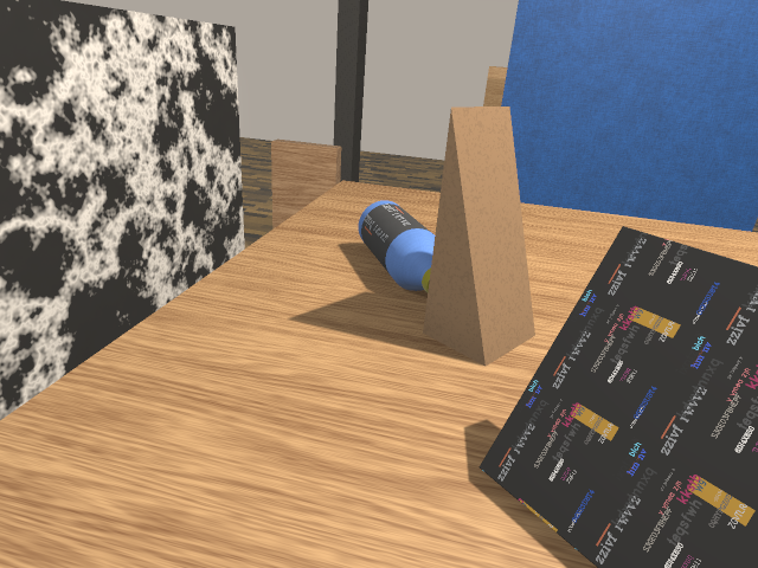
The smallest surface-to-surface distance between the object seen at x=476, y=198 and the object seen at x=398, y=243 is 0.7 cm.
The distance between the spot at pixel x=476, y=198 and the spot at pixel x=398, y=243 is 12.9 cm.
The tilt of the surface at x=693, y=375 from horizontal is 56 deg.
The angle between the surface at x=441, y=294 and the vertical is 0 deg.
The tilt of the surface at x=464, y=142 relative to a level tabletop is 71 deg.
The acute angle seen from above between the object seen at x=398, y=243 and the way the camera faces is 19 deg.
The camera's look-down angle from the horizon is 24 deg.
